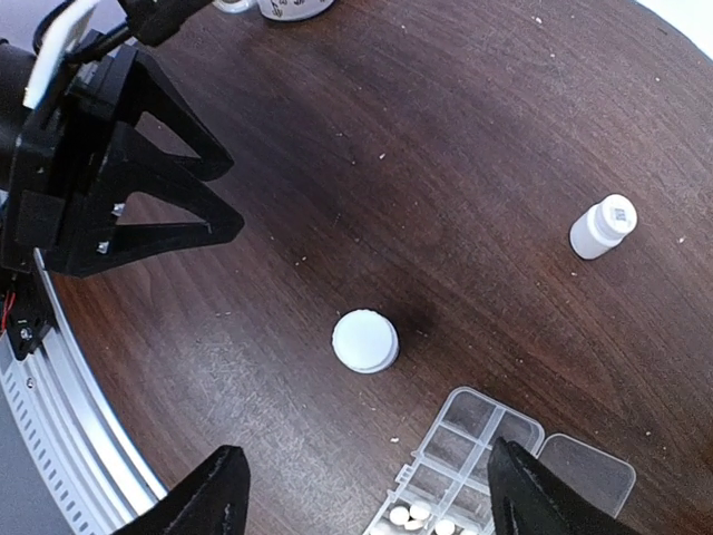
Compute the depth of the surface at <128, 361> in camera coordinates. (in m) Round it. Approx. 0.25 m.
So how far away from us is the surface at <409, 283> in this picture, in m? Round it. Approx. 0.24 m.
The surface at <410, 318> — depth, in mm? Approx. 236 mm.
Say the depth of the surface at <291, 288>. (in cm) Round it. Approx. 25 cm.
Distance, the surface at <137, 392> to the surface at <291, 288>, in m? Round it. Approx. 0.15 m.
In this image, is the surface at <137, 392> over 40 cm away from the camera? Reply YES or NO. NO.
